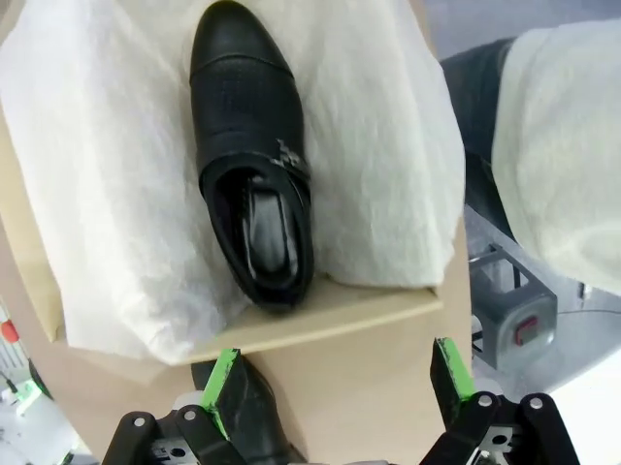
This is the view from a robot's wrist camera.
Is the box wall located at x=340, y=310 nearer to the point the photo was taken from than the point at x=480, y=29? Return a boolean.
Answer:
true
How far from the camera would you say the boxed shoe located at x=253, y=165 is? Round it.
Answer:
23cm
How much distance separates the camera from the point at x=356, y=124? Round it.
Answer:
25cm
